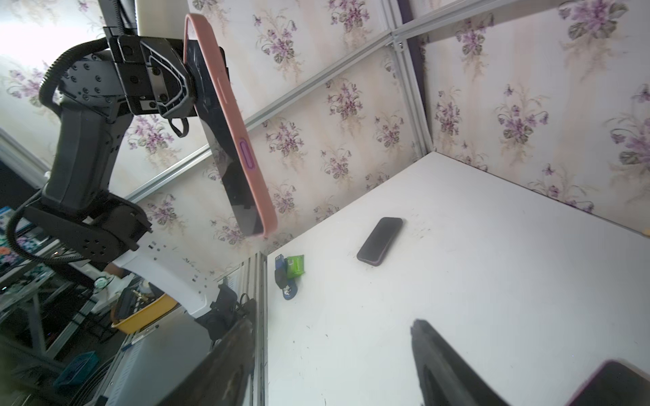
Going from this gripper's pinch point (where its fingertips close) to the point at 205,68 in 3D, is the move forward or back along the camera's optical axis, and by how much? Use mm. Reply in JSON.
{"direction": "forward", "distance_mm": 71}

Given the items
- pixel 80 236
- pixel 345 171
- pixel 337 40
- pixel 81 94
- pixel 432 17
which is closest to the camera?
pixel 81 94

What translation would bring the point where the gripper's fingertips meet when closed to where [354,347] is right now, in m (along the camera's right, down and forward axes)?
(0.052, 0.214, 0.348)

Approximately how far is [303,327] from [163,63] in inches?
20.27

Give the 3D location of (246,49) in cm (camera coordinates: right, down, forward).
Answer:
(-22.2, -39.2, 63.0)

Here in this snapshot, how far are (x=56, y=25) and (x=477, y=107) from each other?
1024 millimetres

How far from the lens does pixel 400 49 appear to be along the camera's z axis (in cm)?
69.3

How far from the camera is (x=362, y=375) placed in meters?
0.40

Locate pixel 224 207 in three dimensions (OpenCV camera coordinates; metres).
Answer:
(-0.351, 0.018, 0.781)

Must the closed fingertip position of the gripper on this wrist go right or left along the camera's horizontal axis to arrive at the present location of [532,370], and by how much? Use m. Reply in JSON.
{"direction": "right", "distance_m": 0.280}

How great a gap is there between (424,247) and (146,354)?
907 mm

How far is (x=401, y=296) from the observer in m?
0.48

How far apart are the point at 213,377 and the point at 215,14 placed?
29.98 inches

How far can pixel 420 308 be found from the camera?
1.448 feet

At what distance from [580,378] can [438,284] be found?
0.667 feet

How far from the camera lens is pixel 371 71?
0.73 m

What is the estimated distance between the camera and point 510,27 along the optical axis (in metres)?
0.46

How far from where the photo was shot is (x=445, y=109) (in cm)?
72.4

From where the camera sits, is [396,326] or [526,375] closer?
[526,375]

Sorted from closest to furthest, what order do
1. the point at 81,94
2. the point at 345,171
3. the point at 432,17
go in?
the point at 81,94 < the point at 432,17 < the point at 345,171

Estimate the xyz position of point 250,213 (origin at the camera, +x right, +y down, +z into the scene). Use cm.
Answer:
(-5.8, 0.9, 17.1)

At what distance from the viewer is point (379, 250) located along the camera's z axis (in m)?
0.58

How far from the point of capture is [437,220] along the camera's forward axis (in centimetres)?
58.4

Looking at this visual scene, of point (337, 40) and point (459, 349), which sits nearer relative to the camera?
point (459, 349)

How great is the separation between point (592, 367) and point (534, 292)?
0.10 m

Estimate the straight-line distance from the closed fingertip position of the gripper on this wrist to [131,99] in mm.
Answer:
318

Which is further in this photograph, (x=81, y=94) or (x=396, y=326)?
(x=396, y=326)
